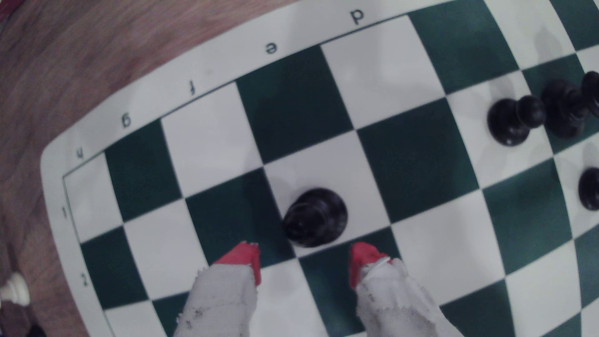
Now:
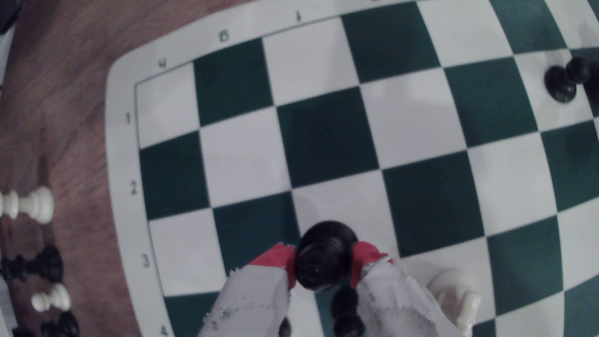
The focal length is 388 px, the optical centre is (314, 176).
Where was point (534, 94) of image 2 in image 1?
[473, 142]
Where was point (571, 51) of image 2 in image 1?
[524, 72]
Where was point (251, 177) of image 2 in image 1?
[176, 270]
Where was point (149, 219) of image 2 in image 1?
[103, 307]
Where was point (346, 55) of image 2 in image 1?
[245, 130]
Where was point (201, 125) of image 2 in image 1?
[123, 219]
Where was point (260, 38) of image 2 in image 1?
[159, 119]
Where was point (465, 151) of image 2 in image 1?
[388, 225]
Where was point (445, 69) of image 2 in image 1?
[359, 131]
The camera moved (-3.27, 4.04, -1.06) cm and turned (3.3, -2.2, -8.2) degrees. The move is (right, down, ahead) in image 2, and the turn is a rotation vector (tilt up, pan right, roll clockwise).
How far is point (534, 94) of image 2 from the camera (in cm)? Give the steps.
Same point in image 1: (473, 142)
Lens distortion: too large to triangulate
Estimated depth ~ 14.2 cm
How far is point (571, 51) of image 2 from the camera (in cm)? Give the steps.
Same point in image 1: (524, 72)
Lens distortion: too large to triangulate
Estimated depth ~ 13.9 cm
